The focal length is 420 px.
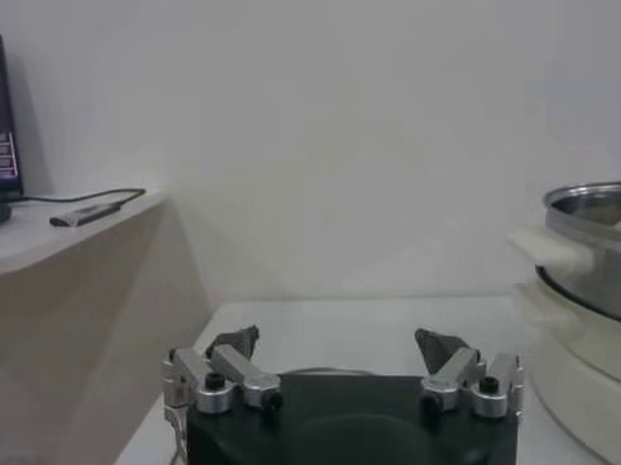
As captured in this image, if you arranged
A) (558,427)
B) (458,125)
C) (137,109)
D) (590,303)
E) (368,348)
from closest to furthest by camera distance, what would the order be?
(590,303) < (558,427) < (368,348) < (458,125) < (137,109)

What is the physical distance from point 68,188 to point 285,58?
0.440 metres

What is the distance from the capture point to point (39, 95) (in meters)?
0.707

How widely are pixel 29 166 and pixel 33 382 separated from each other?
1.435 ft

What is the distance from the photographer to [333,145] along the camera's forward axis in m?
0.669

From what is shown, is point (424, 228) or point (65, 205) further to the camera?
point (424, 228)

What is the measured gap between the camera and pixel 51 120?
0.715 m

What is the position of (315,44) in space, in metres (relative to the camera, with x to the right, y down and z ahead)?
(0.008, -0.287, 0.636)

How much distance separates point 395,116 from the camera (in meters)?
0.648

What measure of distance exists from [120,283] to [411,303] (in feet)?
1.719

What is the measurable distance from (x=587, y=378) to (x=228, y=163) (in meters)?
0.566

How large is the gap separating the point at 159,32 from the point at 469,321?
65.6cm

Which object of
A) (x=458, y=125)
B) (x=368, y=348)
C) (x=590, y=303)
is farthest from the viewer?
(x=458, y=125)

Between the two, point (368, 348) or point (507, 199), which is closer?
point (368, 348)

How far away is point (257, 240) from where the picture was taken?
72.3 cm

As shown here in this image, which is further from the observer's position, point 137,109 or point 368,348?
point 137,109

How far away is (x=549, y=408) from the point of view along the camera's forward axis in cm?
42.1

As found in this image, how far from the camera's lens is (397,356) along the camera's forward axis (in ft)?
1.802

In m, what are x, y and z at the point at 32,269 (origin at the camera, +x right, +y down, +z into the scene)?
(-0.516, 0.069, 0.784)

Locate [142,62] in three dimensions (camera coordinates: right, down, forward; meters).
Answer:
(-0.269, -0.272, 0.673)

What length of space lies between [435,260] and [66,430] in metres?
0.823

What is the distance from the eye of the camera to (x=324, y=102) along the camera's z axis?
2.149 feet

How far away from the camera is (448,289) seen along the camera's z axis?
27.75 inches
